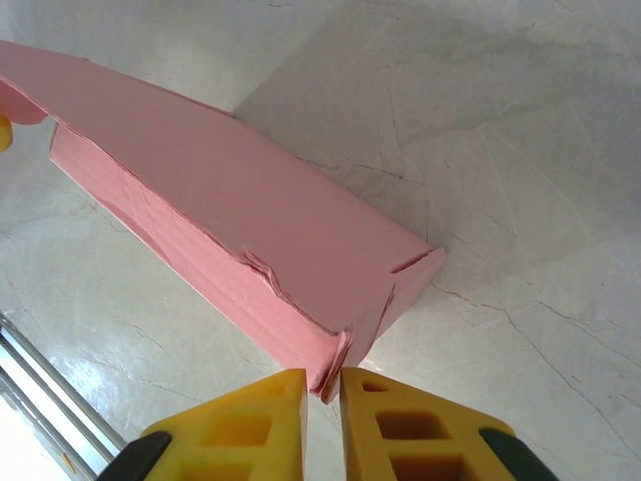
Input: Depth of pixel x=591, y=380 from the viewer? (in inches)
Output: 7.0 inches
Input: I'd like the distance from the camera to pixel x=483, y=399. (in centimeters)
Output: 19.7 centimeters
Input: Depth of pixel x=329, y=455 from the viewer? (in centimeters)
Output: 23.4 centimeters
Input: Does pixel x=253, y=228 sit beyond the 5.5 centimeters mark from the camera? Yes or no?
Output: Yes
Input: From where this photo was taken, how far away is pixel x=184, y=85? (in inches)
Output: 10.2 inches
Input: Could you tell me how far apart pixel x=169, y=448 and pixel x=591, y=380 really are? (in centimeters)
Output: 19.1 centimeters
